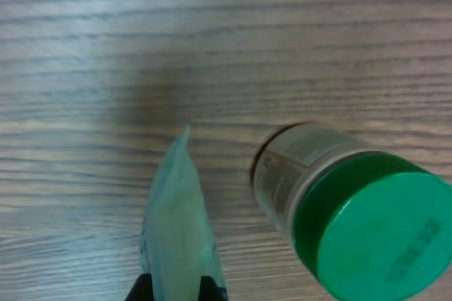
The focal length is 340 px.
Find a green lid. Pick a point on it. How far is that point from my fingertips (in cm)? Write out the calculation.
Where the fingertips would meet: pixel (180, 293), depth ≈ 9.5 cm
Green lid: pixel (379, 221), depth ≈ 13.3 cm
Forward = object depth − fingertip depth = 13.3 − 9.5 = 3.8 cm
Right of the fingertips ≈ 7.9 cm
Down from the fingertips ≈ -1.4 cm
Total distance = √(forward² + right² + down²) = √(3.8² + 7.9² + (-1.4)²) = 8.9 cm
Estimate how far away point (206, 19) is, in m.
0.177
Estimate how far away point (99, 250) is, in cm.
21.7
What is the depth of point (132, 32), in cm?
17.5
